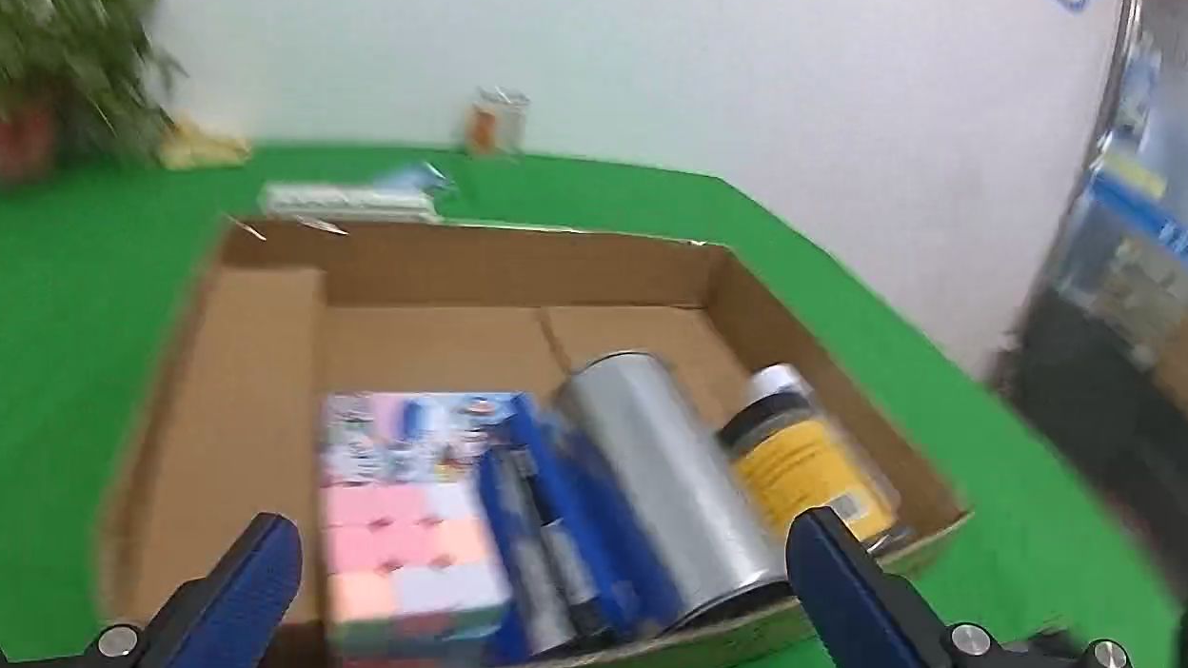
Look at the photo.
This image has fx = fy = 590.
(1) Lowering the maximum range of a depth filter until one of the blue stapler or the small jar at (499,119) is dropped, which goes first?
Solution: the small jar
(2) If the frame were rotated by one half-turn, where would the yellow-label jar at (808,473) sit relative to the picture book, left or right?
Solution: left
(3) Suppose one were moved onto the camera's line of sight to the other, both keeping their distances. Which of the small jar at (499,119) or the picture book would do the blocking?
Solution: the picture book
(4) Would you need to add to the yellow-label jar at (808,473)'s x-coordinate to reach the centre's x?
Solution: no
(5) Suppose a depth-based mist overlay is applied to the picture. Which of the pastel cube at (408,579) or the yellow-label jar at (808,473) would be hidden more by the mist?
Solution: the yellow-label jar
